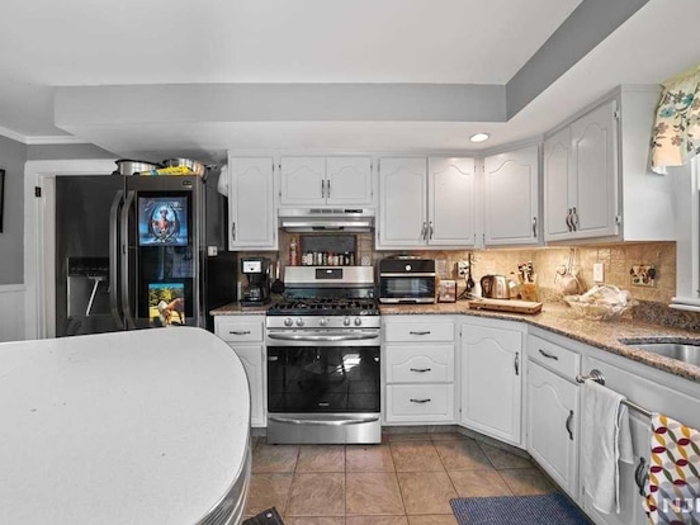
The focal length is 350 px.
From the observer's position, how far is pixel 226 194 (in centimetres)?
270

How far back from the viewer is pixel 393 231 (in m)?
2.68

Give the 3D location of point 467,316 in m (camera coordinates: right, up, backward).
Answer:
(0.80, -0.37, -2.37)

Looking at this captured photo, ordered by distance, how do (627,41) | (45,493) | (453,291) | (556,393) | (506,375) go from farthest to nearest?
(453,291)
(506,375)
(556,393)
(627,41)
(45,493)

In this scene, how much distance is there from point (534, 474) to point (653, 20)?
2.25 meters

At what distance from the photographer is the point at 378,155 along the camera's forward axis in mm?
2668

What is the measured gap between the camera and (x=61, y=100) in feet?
6.91

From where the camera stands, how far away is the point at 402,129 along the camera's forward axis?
2252 millimetres

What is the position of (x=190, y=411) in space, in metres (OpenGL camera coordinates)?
(-0.27, -0.25, -0.60)

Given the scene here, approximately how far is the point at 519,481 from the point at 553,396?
561 mm

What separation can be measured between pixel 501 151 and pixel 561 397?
1.71 metres

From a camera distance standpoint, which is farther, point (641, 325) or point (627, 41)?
point (641, 325)

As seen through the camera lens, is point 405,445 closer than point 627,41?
No

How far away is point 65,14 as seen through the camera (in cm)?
154

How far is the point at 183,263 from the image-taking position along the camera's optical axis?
7.78ft

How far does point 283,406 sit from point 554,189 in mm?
2290

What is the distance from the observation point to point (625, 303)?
1.85m

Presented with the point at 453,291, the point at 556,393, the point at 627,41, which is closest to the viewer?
the point at 627,41

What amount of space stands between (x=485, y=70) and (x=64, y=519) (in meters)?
2.38

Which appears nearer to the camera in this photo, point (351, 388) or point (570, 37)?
point (570, 37)

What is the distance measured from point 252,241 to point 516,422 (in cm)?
217

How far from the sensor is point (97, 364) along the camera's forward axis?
87 cm

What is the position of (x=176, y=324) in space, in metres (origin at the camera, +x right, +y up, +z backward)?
(-1.15, -0.41, -2.34)
